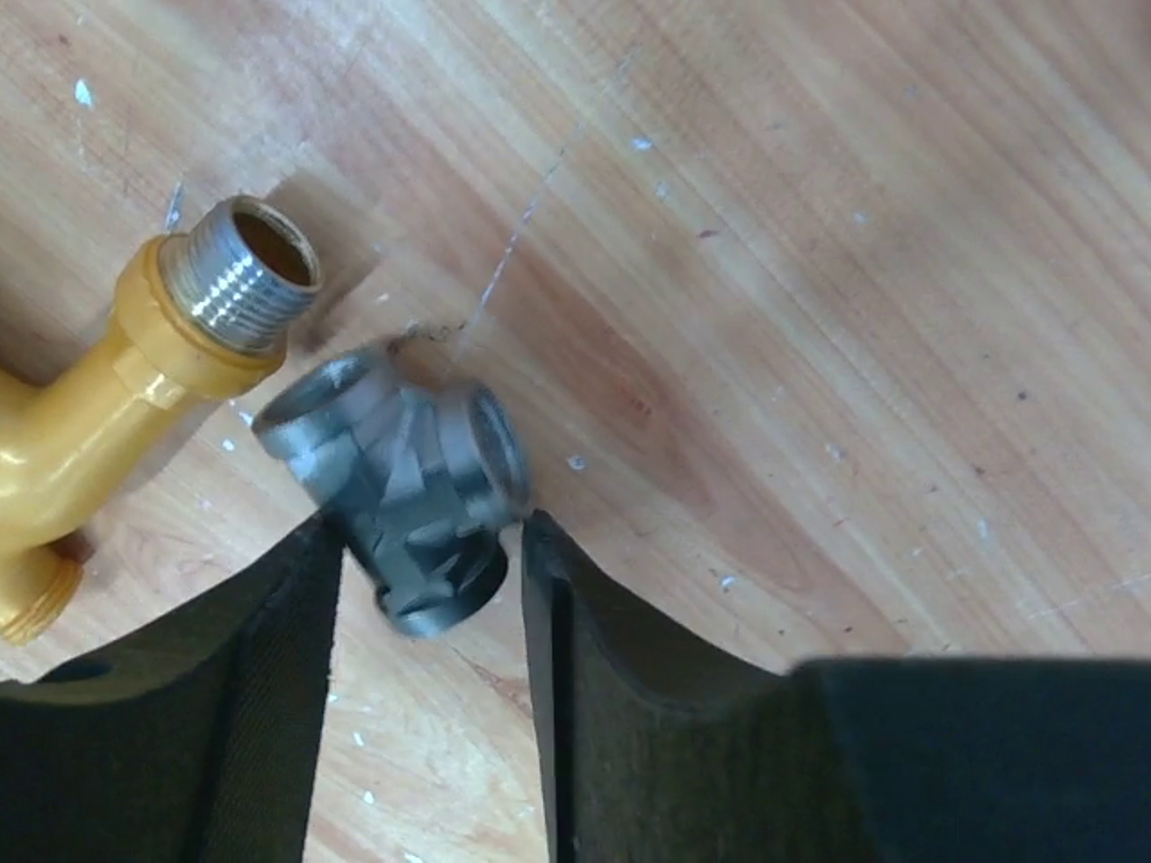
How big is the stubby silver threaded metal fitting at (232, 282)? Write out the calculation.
True size ≈ 2.2 cm
Endpoints: (194, 321), (292, 223)
Size in the image = √((292 - 194)² + (321 - 223)²) = 139 px
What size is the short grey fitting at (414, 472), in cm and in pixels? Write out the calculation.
True size ≈ 4.8 cm
Endpoints: (333, 359), (497, 587)
Size in the image = √((497 - 333)² + (587 - 359)²) = 281 px
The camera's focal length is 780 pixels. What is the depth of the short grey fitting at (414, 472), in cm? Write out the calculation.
Distance from the camera = focal length × true size / size in the image = 780 × 4.8 / 281 = 13.3 cm
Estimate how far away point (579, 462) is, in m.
0.143
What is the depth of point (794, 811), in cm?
3.6
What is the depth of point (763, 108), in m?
0.113
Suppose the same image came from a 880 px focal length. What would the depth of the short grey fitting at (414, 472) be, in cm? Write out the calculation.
Distance from the camera = focal length × true size / size in the image = 880 × 4.8 / 281 = 15.0 cm
